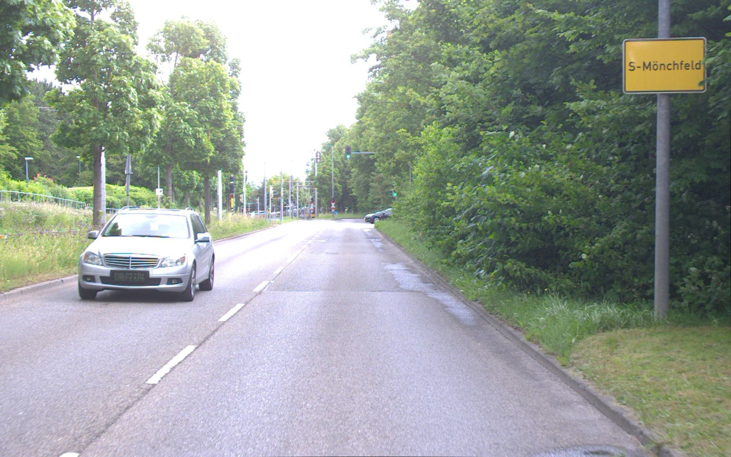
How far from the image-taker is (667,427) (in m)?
8.46

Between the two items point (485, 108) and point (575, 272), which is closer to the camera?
point (575, 272)

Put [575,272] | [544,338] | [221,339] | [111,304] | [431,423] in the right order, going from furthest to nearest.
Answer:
1. [111,304]
2. [575,272]
3. [221,339]
4. [544,338]
5. [431,423]

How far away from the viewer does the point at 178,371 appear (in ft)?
39.2

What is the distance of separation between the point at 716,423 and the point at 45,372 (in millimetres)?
6018

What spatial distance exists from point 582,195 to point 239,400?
23.8 feet

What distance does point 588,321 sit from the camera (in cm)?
1383

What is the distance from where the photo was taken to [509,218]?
17093 mm

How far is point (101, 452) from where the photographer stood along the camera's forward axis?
7.99 metres

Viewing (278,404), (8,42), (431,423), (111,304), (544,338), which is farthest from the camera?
(8,42)

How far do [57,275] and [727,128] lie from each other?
1244cm

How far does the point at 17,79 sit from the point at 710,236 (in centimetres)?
1163

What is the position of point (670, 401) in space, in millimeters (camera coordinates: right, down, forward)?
(2194, 1261, 9319)

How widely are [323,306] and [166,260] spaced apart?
272cm

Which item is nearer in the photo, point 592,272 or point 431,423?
point 431,423

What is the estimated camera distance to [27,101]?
2231 centimetres

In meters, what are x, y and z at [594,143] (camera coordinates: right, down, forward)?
(3.13, -1.08, 17.62)

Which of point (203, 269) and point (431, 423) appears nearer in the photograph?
point (431, 423)

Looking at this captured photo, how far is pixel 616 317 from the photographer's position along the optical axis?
1416 cm

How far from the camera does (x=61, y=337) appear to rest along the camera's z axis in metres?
14.6

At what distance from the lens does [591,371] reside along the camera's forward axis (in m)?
11.2

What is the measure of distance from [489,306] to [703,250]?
135 inches

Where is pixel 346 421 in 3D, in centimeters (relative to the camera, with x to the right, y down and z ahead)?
(-12, 139, 928)
